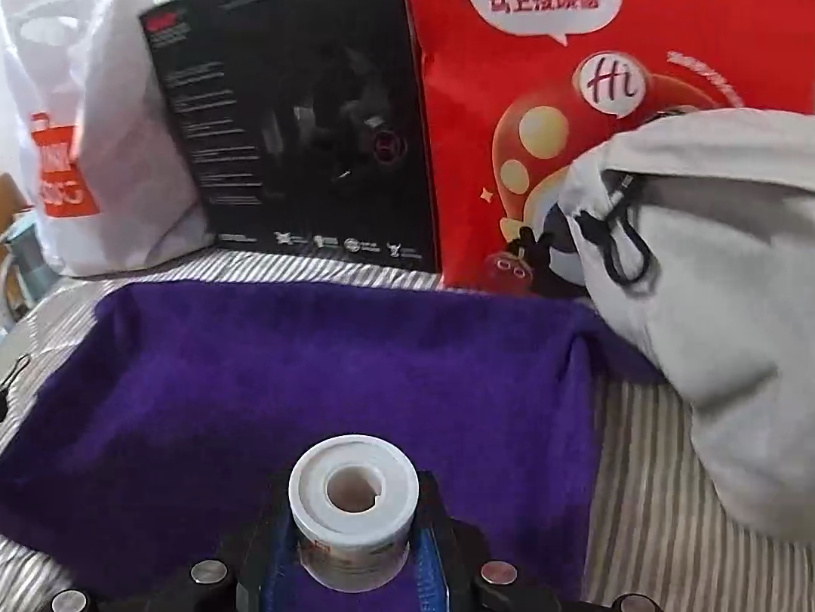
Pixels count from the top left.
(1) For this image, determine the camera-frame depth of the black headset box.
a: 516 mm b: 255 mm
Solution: b: 255 mm
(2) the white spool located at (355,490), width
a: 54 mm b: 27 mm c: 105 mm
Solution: b: 27 mm
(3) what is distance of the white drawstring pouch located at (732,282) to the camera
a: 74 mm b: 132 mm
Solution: b: 132 mm
